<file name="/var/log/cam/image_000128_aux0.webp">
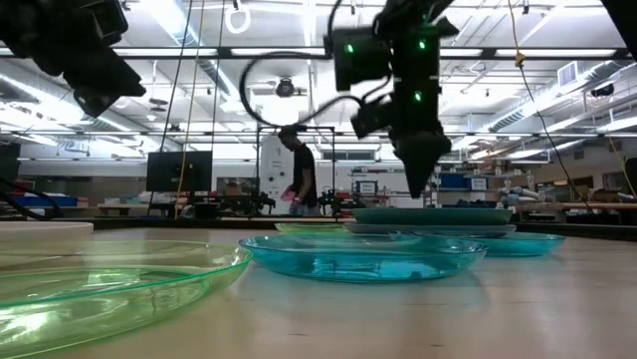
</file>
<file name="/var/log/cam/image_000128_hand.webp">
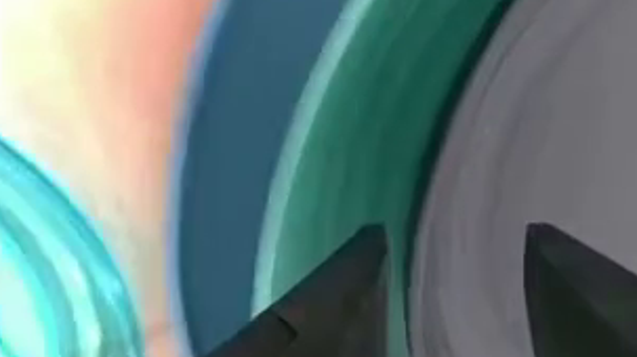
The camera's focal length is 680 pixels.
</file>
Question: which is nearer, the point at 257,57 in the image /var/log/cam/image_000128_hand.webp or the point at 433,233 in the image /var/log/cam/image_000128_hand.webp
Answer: the point at 257,57 in the image /var/log/cam/image_000128_hand.webp

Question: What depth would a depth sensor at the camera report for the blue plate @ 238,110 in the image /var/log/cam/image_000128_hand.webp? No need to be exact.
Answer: 133 mm

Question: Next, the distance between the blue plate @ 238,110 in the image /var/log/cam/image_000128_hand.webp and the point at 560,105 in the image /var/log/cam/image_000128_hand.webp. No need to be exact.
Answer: 79 mm

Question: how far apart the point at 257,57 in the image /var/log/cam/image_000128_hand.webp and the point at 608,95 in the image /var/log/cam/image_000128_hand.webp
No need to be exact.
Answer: 91 mm

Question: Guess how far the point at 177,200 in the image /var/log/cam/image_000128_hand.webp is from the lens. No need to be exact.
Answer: 145 mm

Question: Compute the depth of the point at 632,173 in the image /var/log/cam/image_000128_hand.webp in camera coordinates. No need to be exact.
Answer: 175 mm

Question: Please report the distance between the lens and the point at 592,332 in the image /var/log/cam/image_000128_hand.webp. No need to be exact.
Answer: 78 mm

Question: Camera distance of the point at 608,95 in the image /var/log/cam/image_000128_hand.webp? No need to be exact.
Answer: 164 mm

